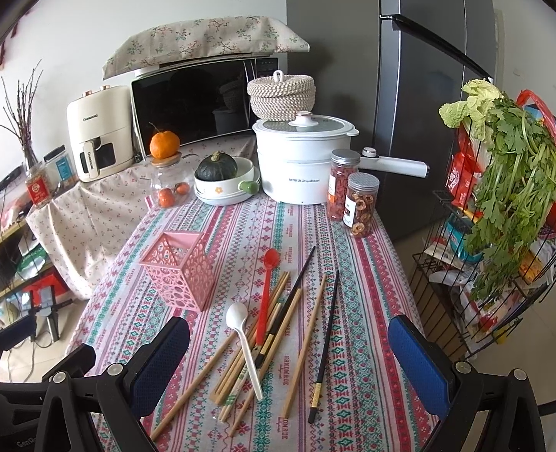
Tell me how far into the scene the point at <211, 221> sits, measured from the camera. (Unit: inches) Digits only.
20.6
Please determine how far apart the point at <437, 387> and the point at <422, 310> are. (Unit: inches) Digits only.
22.5
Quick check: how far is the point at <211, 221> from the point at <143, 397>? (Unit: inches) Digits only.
19.0
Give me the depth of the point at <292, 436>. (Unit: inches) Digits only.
7.1
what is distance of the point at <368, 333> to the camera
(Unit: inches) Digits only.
11.2
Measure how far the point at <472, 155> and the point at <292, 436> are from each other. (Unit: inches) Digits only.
20.3
